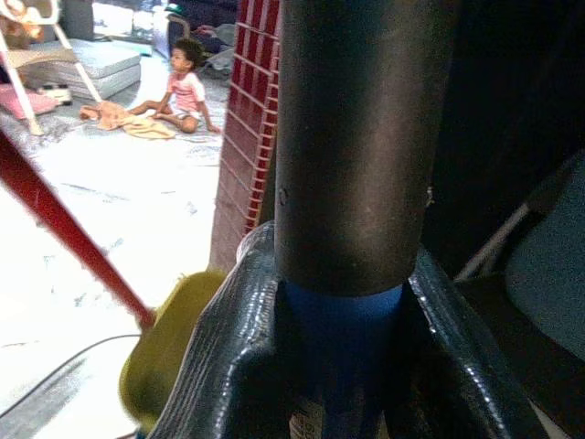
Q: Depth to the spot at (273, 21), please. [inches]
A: It's 20.0 inches away.
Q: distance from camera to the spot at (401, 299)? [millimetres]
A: Its depth is about 65 millimetres.
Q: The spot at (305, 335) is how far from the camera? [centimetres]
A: About 6.3 centimetres from the camera.
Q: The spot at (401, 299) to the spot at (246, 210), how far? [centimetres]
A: Approximately 60.1 centimetres.
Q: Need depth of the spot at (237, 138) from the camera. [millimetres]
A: Looks like 664 millimetres.
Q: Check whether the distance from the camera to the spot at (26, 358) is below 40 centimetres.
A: No.
